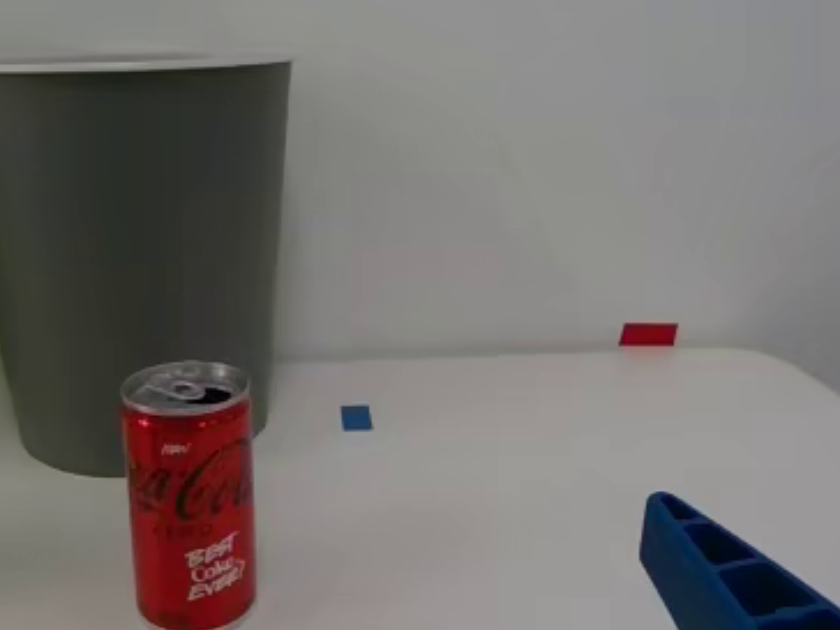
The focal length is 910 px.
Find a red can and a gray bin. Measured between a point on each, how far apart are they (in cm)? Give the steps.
Red can: at (188, 446), depth ≈ 35.3 cm
Gray bin: at (100, 227), depth ≈ 46.6 cm
Offset across the image ≈ 10.9 cm
Depth offset = 46.6 − 35.3 = 11.3 cm
Total distance = √(offset across the image² + depth offset²) = √(10.9² + 11.3²) = 15.7 cm
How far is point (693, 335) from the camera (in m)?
0.714
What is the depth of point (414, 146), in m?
0.656
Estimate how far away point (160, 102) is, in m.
0.445
